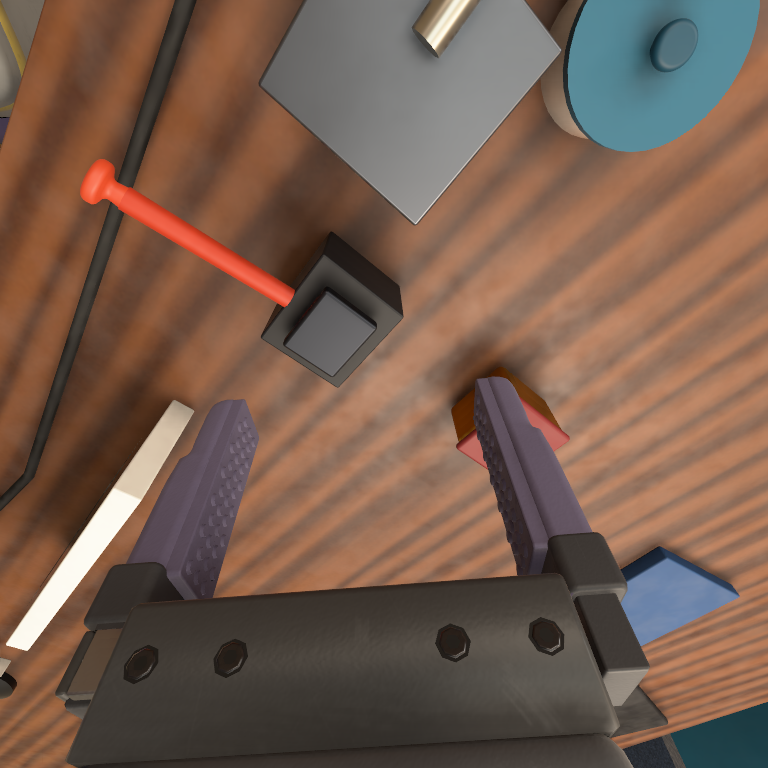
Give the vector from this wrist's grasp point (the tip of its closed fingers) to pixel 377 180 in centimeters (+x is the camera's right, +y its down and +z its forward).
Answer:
(0.3, -11.3, 8.7)

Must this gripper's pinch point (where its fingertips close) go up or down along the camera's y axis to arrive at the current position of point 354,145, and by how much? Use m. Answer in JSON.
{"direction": "up", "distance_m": 0.126}

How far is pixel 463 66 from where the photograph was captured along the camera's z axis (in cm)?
19.1

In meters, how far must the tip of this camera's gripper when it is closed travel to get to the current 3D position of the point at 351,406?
0.34

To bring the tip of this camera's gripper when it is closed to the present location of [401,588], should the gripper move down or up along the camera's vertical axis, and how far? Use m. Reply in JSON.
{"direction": "down", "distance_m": 0.024}

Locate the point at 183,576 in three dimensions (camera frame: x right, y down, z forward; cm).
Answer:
(-4.0, 3.8, 8.3)

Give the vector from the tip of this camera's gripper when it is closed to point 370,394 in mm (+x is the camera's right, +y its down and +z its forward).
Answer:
(-8, 4, 332)

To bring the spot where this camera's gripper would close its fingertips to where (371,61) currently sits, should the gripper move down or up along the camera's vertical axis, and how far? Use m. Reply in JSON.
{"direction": "up", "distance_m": 0.154}

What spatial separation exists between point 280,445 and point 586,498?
16.04 inches

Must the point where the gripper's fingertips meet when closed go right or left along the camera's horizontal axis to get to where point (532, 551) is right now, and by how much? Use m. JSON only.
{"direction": "right", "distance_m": 0.035}

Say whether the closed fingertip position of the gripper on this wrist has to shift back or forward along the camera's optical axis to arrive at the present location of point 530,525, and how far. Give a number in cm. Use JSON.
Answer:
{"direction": "back", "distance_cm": 4.6}

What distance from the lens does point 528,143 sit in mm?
331

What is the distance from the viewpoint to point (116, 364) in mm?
435

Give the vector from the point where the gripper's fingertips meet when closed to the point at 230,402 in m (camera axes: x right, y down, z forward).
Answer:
(-0.039, -0.002, -0.007)

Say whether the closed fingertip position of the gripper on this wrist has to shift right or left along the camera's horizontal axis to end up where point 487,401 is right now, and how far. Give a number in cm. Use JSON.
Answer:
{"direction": "right", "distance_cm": 3.5}

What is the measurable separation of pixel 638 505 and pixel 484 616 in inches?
24.52

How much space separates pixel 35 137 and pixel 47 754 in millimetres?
1457

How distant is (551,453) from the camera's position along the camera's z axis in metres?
0.10

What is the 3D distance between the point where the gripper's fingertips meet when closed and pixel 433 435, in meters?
0.38

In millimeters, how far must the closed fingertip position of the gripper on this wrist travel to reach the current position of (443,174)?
149
